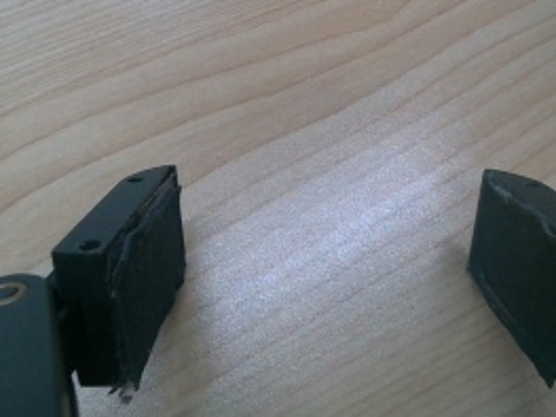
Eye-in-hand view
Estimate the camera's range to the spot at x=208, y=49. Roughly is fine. 13 cm
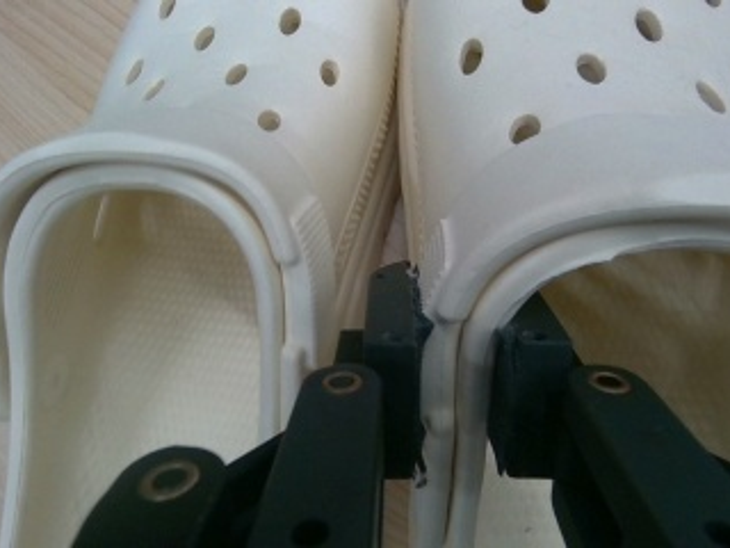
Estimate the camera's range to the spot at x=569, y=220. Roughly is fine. 7 cm
